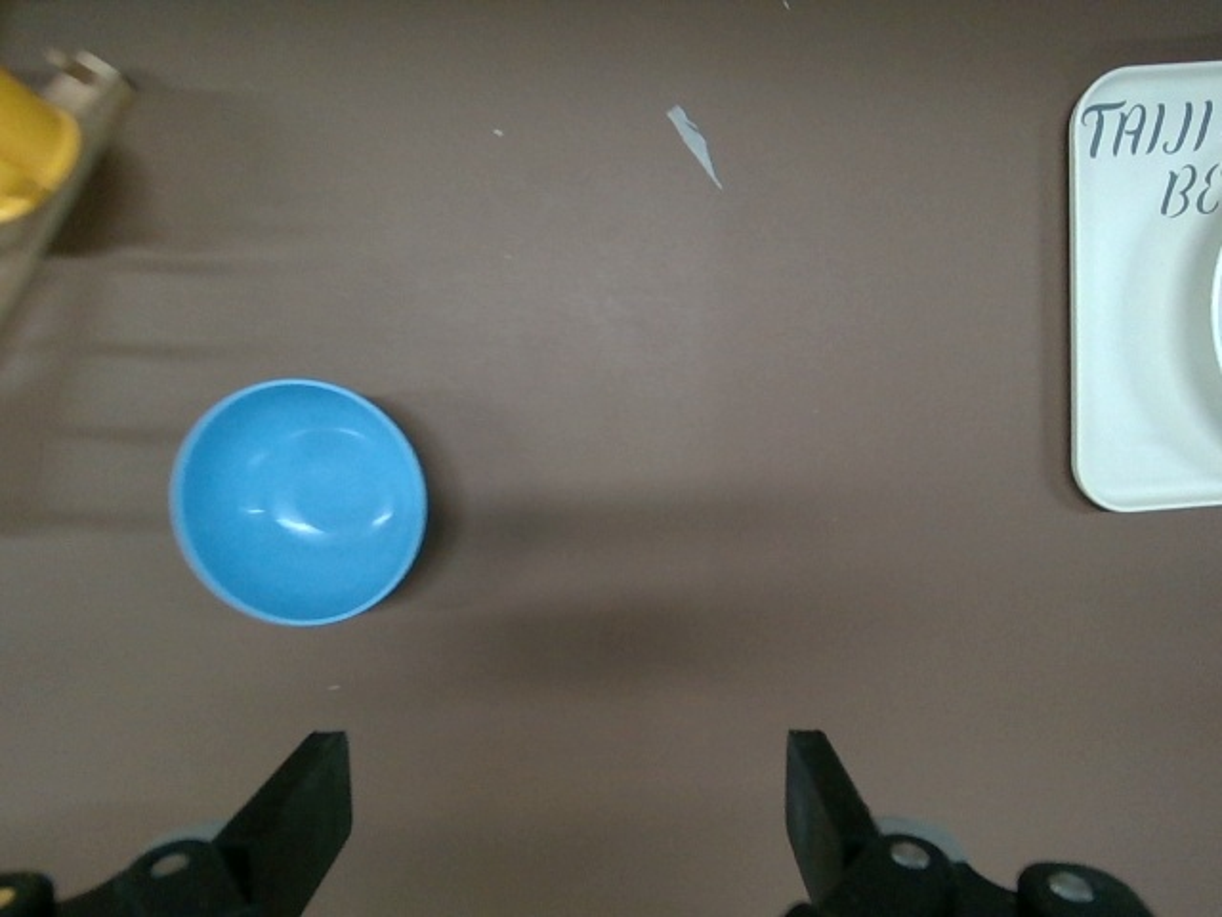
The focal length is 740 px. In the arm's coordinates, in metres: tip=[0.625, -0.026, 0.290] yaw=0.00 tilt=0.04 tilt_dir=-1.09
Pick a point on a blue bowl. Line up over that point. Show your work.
Blue bowl: pixel (298, 501)
Where the gripper would land: (592, 510)
Offset right in the image ≈ -0.173 m
Offset up in the image ≈ 0.011 m
Image right, in the arm's axes = (cos(yaw), sin(yaw)) = (cos(0.00), sin(0.00)) = (1.000, 0.000)
Image up, in the arm's axes = (-sin(yaw), cos(yaw)) = (0.000, 1.000)
Move = offset right × image right + offset up × image up = -0.173 × (1.000, 0.000) + 0.011 × (0.000, 1.000) = (-0.173, 0.011) m
Target = tip + move = (0.625, -0.026) + (-0.173, 0.011) = (0.452, -0.015) m
Distance to move = √((-0.173)² + 0.011²) = 0.173 m
Already lined up (within 0.02 m)? 0.173 ≥ 0.02, so no
